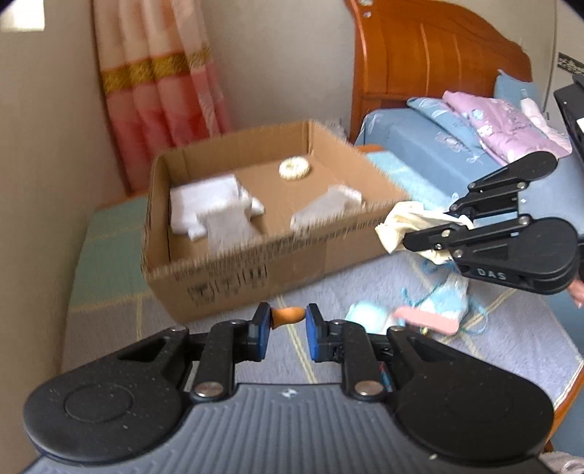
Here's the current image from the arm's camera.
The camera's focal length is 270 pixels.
Operator: What's the camera depth reading for the point at x=356, y=455 in centimeters?
Robot: Roughly 4 cm.
Operator: Please tell me the depth of the point at x=151, y=95 as seen from the camera. (in centimeters)
Robot: Roughly 55 cm.
Operator: Say the depth of the point at x=300, y=111. (in centimeters)
Robot: Roughly 115 cm.
Operator: Of the point at x=291, y=143 and the point at x=113, y=317, which lies nearer to the camera?
Robot: The point at x=113, y=317.
Operator: Could you tell me how far apart the point at x=113, y=317 and the point at x=473, y=316 really are in centimeters?
Robot: Roughly 39 cm.
Operator: Taking 60 cm as the threshold, is the point at x=473, y=316 beyond it from the camera?
Robot: No.
